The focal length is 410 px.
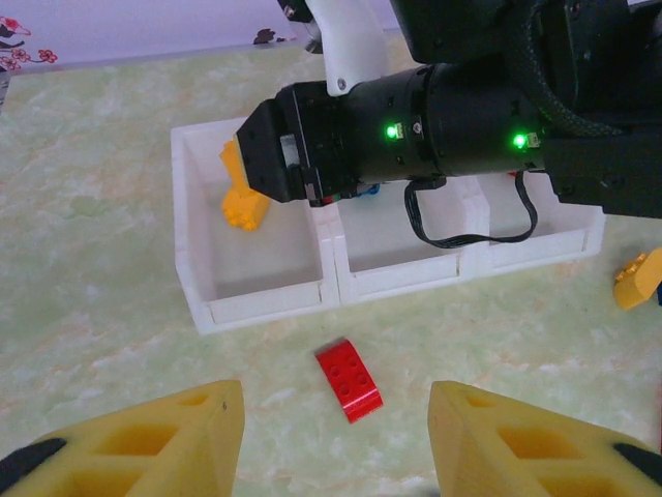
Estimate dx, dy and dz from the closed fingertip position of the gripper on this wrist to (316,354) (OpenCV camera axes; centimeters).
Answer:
(-1.4, 6.3, 26.1)

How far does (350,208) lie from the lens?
41.9 centimetres

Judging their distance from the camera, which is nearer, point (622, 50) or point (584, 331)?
point (622, 50)

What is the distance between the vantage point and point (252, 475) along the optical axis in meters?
0.315

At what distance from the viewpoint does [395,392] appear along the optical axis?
1.124 feet

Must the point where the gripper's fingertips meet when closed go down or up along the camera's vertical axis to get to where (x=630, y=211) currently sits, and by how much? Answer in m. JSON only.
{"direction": "up", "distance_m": 0.042}

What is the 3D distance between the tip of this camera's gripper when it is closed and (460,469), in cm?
3.3

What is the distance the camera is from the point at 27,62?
53.2cm

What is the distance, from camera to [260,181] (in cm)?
24.5

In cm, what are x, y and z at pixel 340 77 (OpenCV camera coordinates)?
(0.5, -9.1, 21.5)

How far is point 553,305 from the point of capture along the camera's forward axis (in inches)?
14.82

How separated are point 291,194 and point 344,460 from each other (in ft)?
0.719

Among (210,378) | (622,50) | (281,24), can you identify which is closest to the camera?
(622,50)

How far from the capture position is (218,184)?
43.1 cm

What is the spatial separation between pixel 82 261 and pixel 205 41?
1.097 ft

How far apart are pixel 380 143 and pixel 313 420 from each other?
0.776 ft

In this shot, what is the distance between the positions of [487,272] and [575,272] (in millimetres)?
106

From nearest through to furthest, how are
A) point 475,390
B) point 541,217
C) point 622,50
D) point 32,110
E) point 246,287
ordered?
point 475,390 < point 622,50 < point 246,287 < point 541,217 < point 32,110

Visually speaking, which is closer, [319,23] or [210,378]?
[319,23]

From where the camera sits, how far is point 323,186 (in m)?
0.216

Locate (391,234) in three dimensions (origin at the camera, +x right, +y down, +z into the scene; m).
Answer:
(0.060, -0.014, 0.406)

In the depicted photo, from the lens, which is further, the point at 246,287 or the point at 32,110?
the point at 32,110

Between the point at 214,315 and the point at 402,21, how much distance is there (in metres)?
0.257

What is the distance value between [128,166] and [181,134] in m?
0.122

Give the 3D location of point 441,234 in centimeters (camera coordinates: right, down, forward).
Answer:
(10.5, -1.3, 39.0)

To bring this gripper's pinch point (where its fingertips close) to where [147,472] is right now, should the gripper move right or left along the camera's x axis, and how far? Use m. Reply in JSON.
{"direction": "left", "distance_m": 0.027}

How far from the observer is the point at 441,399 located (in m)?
0.084
